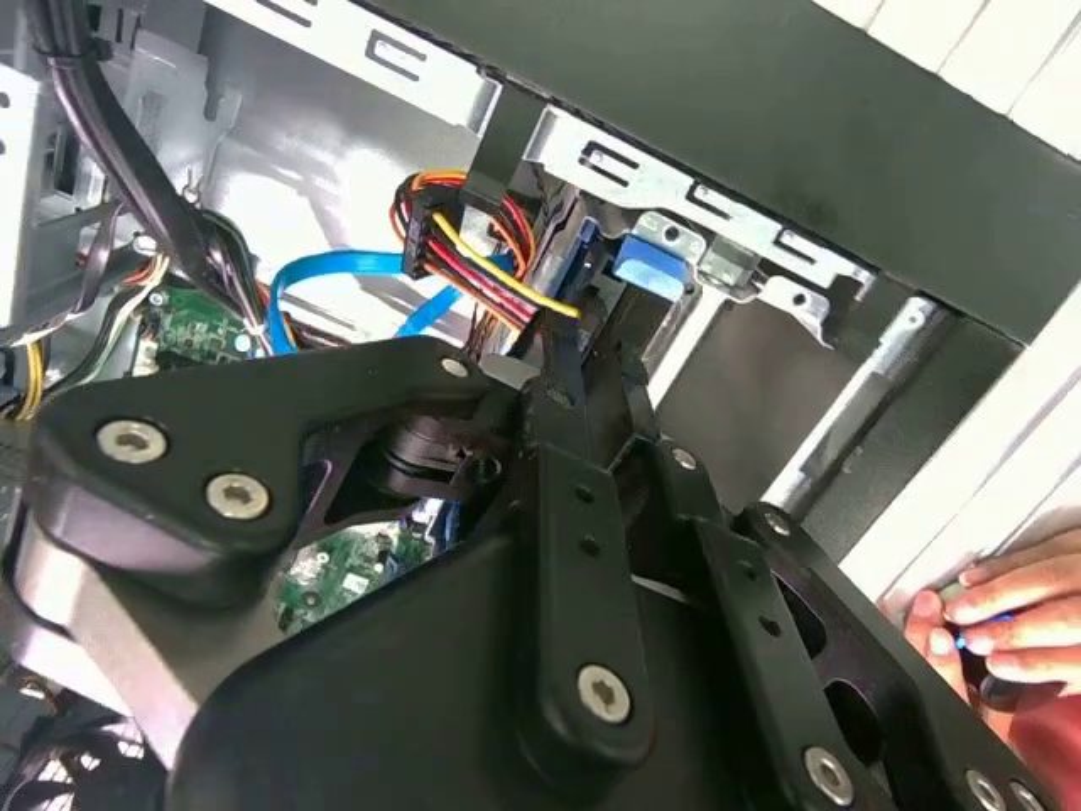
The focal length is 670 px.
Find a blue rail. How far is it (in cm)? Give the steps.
Pixel: (651, 264)
Edges: (615, 252), (688, 287)
Span in the image = sqrt((688 - 615)^2 + (287 - 252)^2) = 81 px
True span: about 1.9 cm
Distance from the camera = focal length * true span / span in the image = 670 * 1.9 / 81 = 15.7 cm
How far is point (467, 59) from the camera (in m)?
0.130
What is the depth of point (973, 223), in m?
0.140
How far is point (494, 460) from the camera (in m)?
0.116
